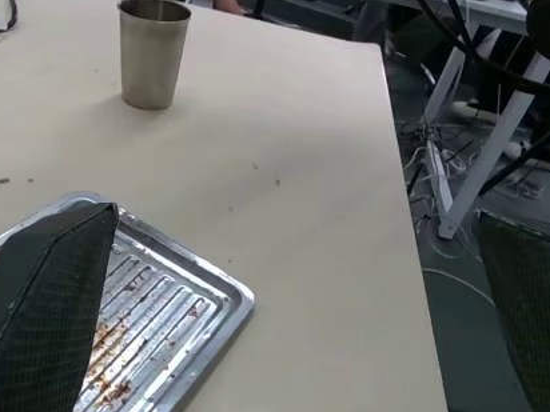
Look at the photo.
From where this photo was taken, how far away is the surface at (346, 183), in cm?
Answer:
That's 42.2 cm.
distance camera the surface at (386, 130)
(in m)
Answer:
About 0.514 m from the camera.
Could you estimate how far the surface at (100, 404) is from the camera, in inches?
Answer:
The surface at (100, 404) sits about 9.1 in away.
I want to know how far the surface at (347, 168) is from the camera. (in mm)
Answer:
The depth is 439 mm.
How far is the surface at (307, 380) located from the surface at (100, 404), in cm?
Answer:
About 10.1 cm.
